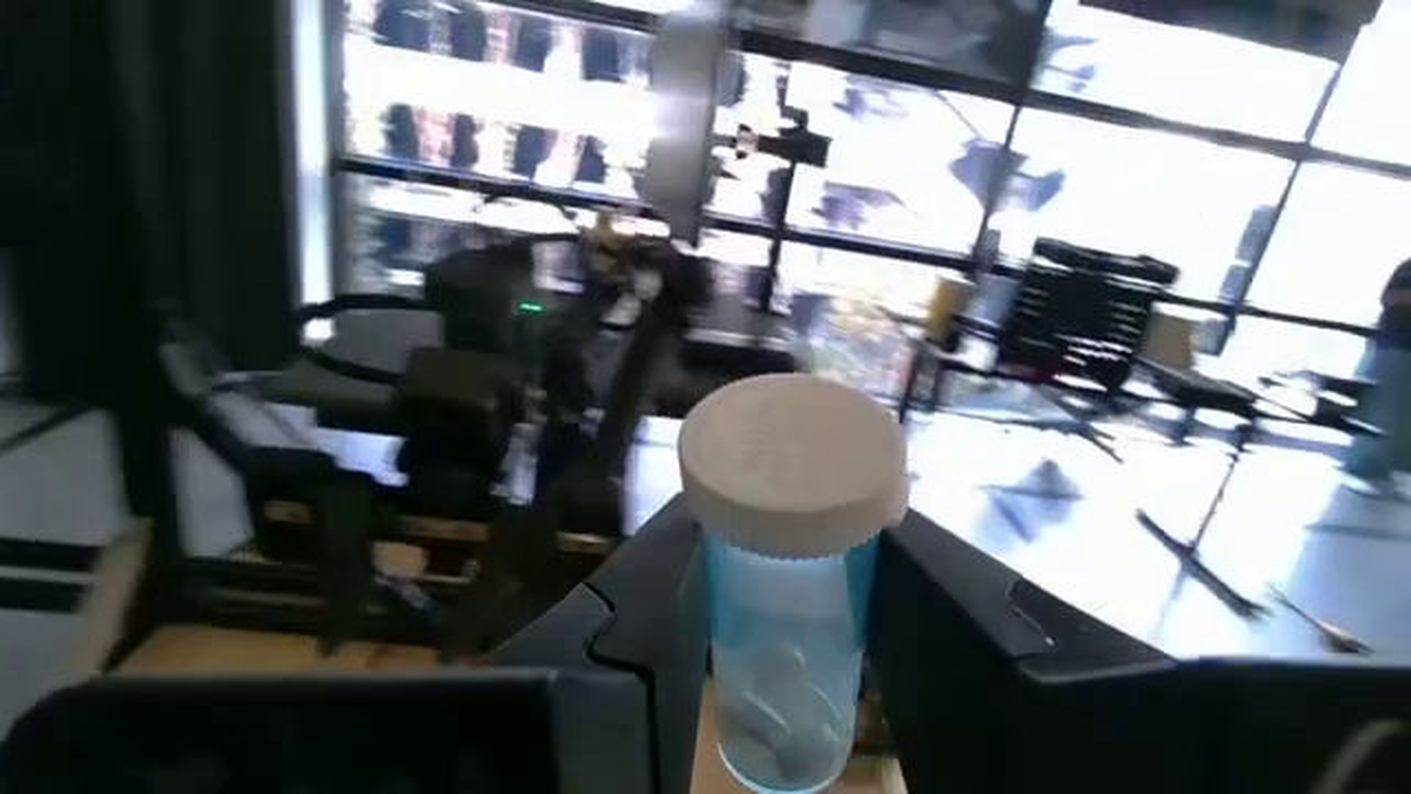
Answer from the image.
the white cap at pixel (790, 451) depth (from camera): 87 mm
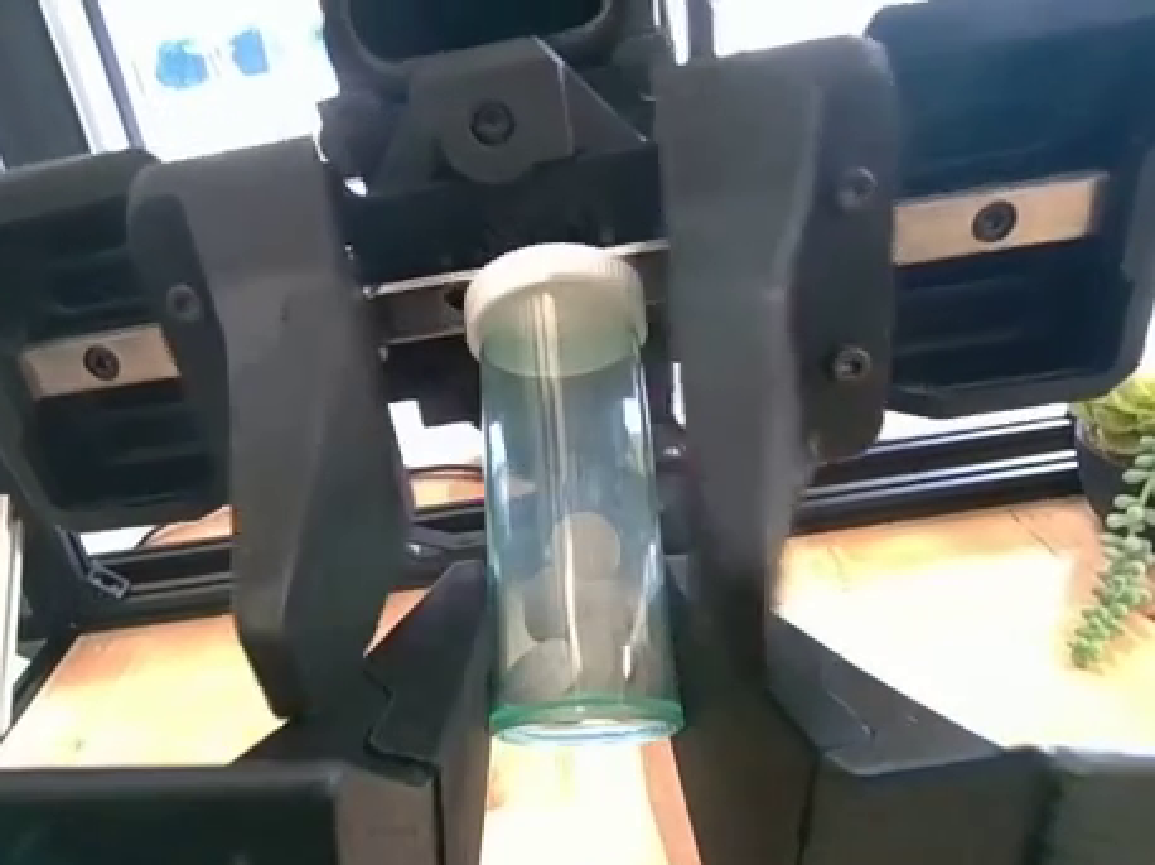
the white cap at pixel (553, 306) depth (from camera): 104 mm
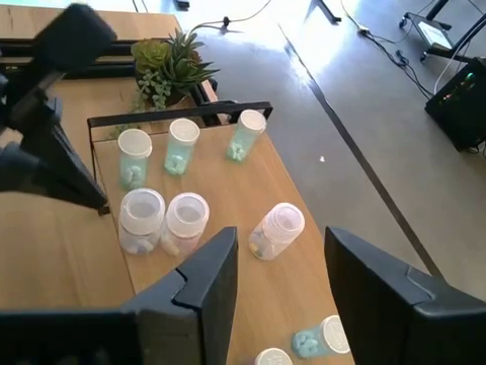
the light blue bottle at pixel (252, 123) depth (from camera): 325 mm
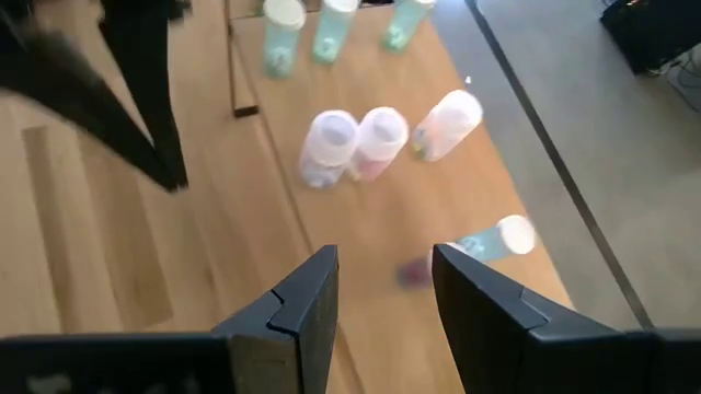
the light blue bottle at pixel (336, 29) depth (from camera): 270 mm
